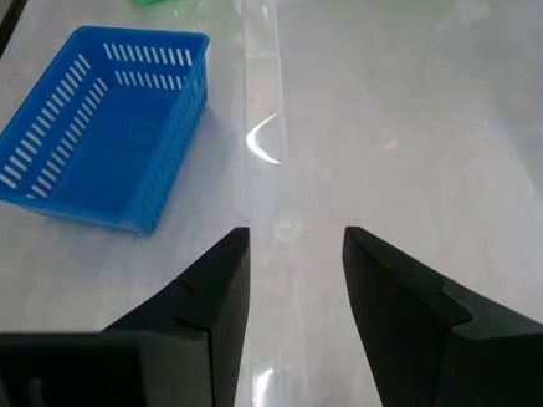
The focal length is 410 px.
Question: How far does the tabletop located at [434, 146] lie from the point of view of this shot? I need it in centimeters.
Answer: 28.8

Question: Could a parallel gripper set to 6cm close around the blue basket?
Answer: no

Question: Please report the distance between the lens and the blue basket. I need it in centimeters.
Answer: 32.8

